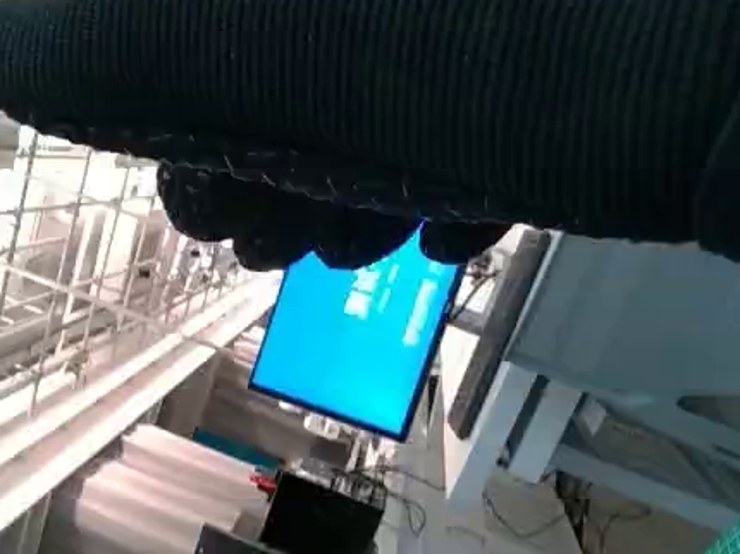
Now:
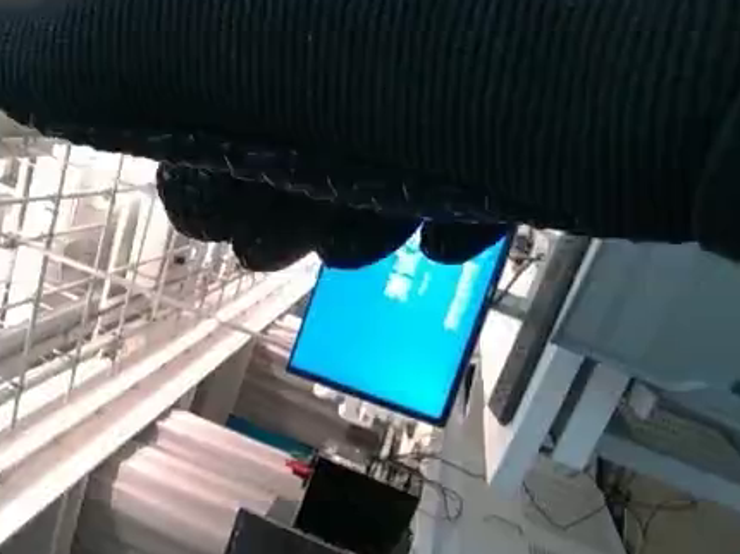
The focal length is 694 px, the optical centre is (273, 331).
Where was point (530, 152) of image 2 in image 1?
on the gripper
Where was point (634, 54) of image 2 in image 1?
on the gripper
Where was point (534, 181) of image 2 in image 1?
on the gripper
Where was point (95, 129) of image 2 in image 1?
on the gripper
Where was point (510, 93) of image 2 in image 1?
on the gripper
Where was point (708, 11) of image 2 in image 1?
on the gripper
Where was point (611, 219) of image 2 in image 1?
on the gripper
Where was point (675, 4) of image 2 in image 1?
on the gripper
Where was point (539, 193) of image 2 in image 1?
on the gripper
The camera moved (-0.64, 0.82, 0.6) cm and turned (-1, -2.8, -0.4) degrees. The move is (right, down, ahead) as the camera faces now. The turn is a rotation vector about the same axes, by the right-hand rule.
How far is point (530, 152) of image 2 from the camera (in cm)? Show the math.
In image 1: it moves with the camera, so can't triangulate
Depth by eye ≈ 5.8 cm
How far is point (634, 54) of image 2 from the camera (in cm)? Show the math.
In image 1: it moves with the camera, so can't triangulate
Depth by eye ≈ 5.2 cm
